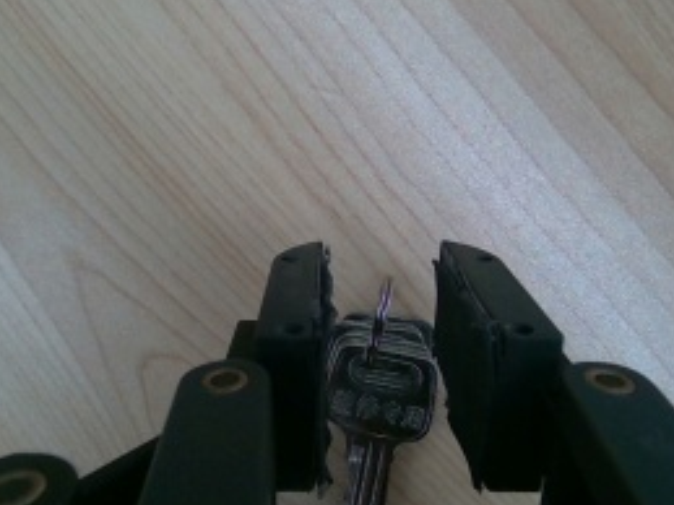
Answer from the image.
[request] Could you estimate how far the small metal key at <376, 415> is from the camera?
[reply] About 12.3 centimetres.
